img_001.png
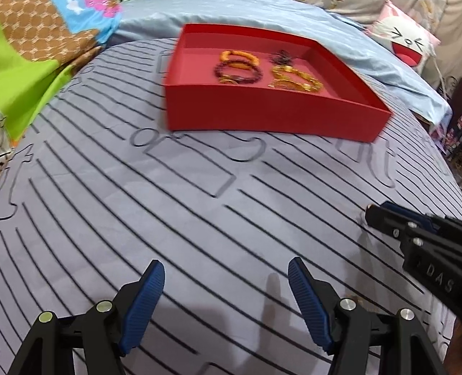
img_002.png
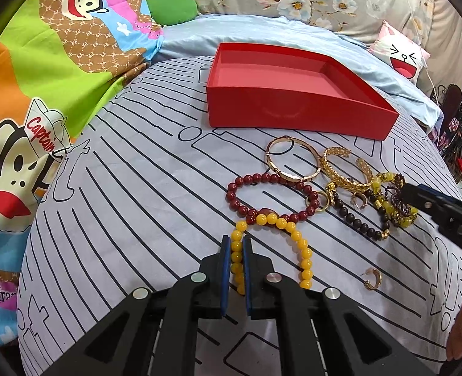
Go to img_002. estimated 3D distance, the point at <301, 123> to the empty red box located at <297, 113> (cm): 1.4
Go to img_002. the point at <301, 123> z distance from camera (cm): 18.9
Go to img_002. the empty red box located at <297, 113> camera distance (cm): 18.0
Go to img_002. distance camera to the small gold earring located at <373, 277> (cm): 10.7
